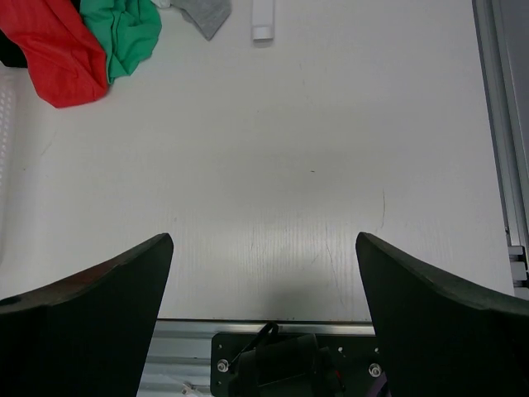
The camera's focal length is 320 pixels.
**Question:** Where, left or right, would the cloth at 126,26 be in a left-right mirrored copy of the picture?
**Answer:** right

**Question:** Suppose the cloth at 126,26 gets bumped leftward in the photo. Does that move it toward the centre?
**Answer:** no

